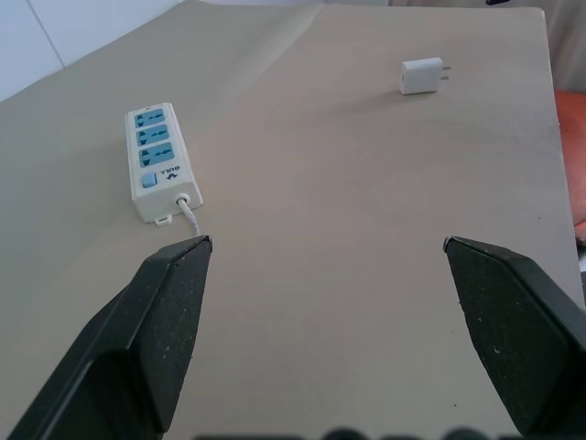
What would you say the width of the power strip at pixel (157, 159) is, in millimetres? 54
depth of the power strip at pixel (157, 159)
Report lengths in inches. 13.1
